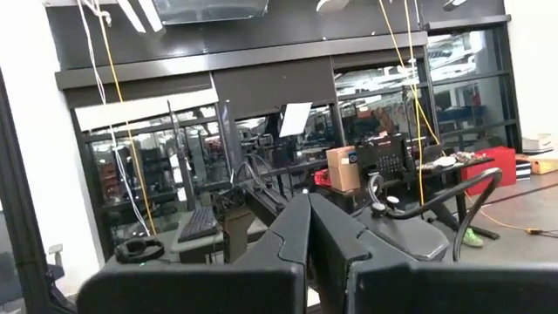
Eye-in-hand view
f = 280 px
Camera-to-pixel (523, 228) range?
2.74 m

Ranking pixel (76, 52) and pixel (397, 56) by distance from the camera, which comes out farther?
pixel (397, 56)

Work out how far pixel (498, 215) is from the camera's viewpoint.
3.13 m

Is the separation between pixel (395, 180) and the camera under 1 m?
no

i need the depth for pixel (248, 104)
3.58 m

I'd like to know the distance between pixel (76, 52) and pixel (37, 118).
0.86 m

